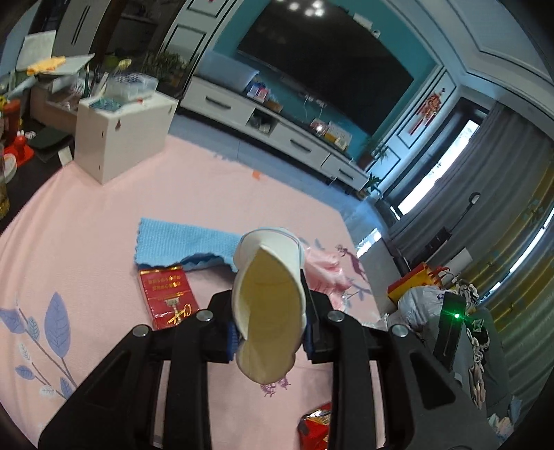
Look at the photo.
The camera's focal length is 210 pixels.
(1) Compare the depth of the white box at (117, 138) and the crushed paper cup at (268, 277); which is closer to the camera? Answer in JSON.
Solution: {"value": "crushed paper cup"}
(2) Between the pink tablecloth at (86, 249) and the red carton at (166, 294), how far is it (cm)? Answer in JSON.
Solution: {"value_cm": 12.2}
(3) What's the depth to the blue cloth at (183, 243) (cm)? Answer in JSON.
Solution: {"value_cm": 27.3}
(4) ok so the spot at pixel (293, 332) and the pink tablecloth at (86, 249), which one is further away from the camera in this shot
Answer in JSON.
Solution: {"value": "pink tablecloth at (86, 249)"}
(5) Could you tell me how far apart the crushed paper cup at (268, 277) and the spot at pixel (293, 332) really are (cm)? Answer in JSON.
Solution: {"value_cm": 2.6}
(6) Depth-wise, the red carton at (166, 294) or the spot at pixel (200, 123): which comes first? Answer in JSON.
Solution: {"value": "red carton at (166, 294)"}
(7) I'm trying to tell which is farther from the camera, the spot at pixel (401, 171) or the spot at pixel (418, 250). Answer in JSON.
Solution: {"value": "spot at pixel (401, 171)"}
